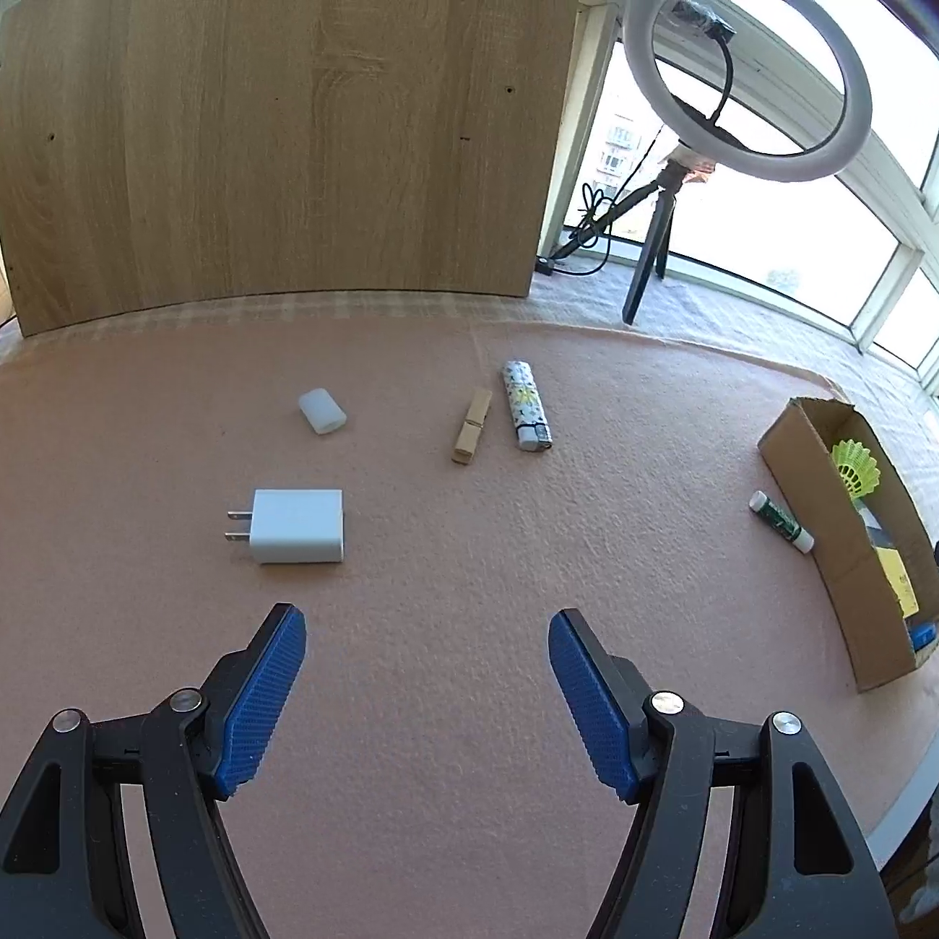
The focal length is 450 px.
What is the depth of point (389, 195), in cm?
31.7
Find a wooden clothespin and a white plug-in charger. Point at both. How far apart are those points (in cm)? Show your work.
Wooden clothespin: at (475, 419), depth ≈ 28.4 cm
White plug-in charger: at (295, 526), depth ≈ 21.2 cm
Difference in the image plane ≈ 11.5 cm
Depth difference = 28.4 - 21.2 = 7.2 cm
Distance = sqrt(difference in the image plane^2 + depth difference^2) = sqrt(11.5^2 + 7.2^2) = 13.6 cm
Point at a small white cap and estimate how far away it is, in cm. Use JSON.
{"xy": [318, 405], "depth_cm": 27.5}
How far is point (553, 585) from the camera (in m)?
0.236
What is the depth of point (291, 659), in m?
0.103
